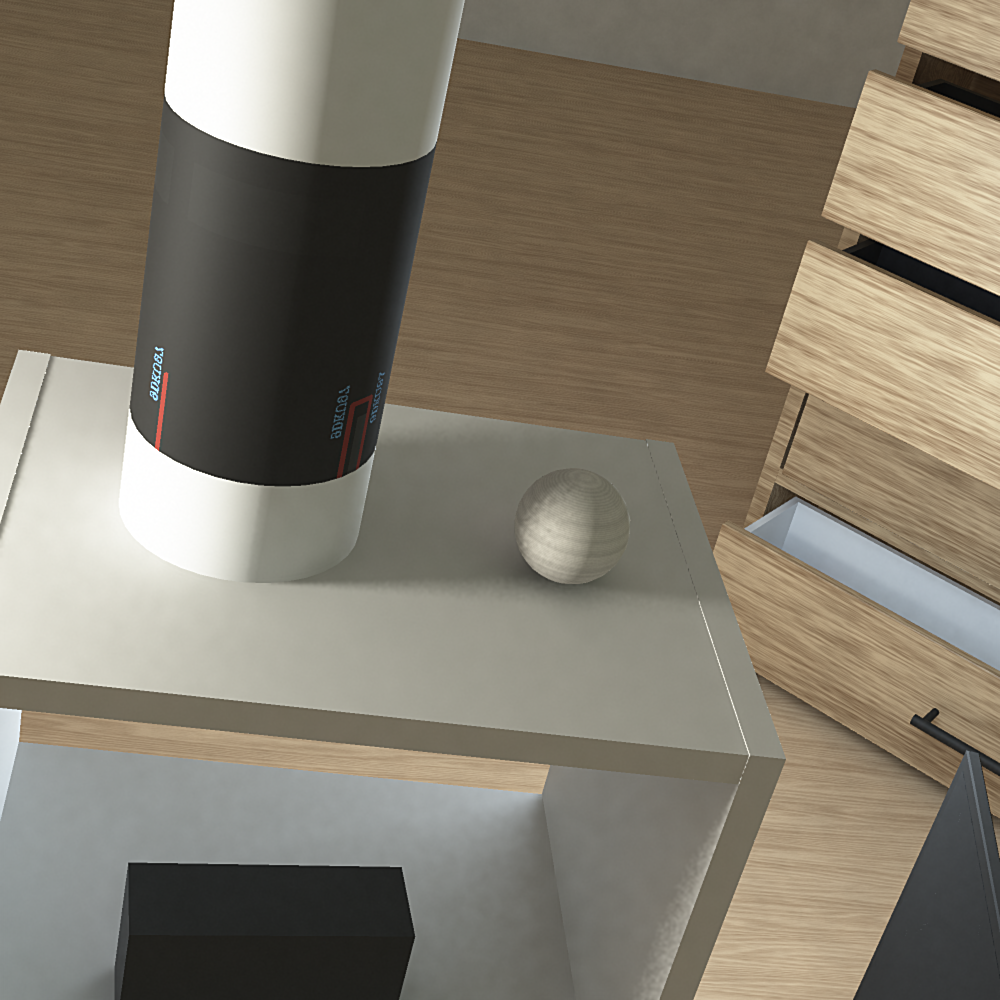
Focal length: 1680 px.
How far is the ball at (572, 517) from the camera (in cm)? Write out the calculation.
Physical span: about 4.2 cm
Endpoints: (572, 468), (572, 583)
Span in pixels = 583 - 468 = 115 px
Distance = focal length * physical span / span in pixels = 1680 * 4.2 / 115 = 61.4 cm
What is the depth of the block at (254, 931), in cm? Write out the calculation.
Physical span: about 11.4 cm
Endpoints: (119, 931), (413, 931)
Span in pixels = 413 - 119 = 294 px
Distance = focal length * physical span / span in pixels = 1680 * 11.4 / 294 = 65.1 cm
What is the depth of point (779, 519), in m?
1.778
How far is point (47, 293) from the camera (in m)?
2.128
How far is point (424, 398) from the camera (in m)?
2.101
